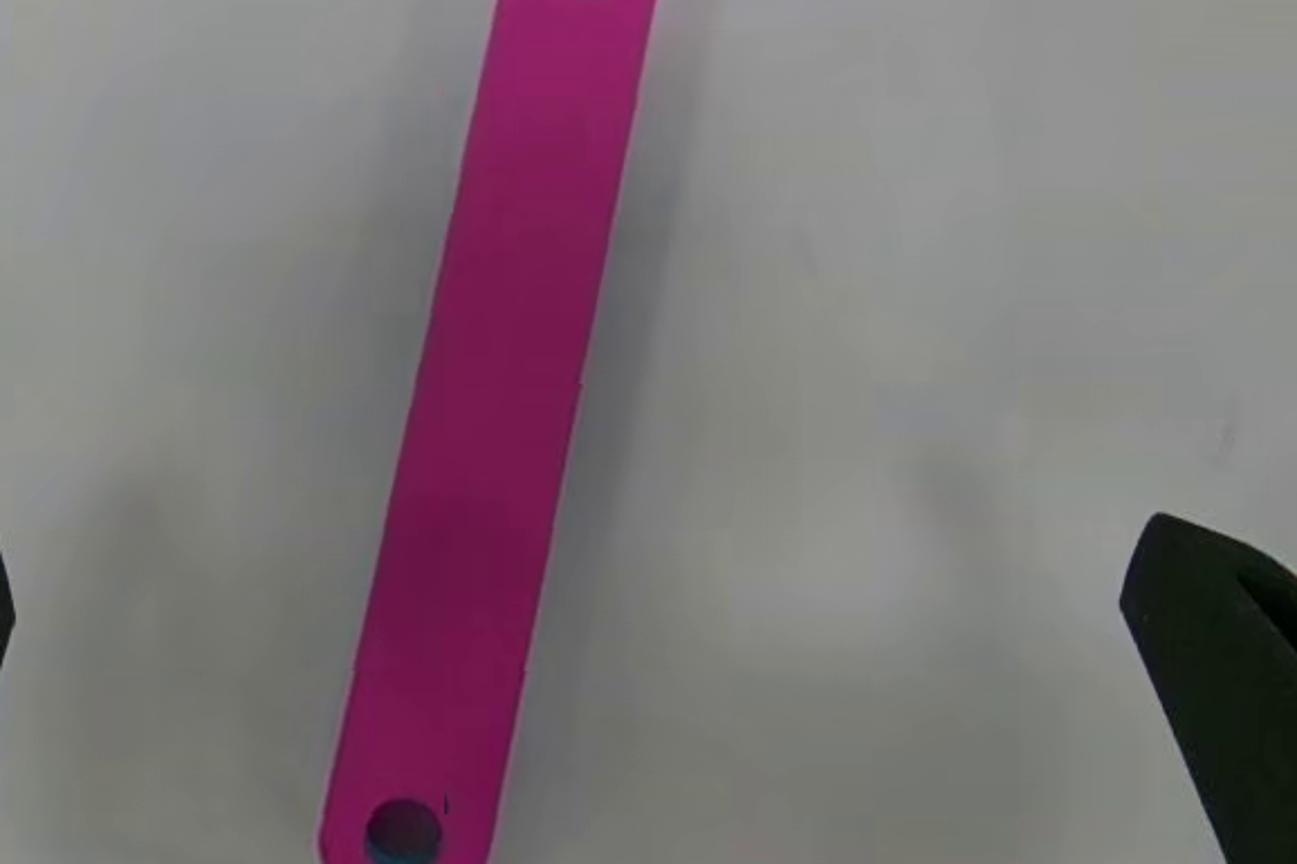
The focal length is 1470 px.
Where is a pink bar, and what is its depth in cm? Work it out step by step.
Location: (519, 283)
Edge pixels: (416, 390), (570, 421)
Size in pixels = √((570 − 416)² + (421 − 390)²) = 157 px
Physical size ≈ 1.9 cm
Depth = focal length × physical size / size in pixels = 1470 × 1.9 / 157 = 17.8 cm
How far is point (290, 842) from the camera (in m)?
0.182
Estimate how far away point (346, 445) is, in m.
0.190
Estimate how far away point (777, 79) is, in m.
0.201
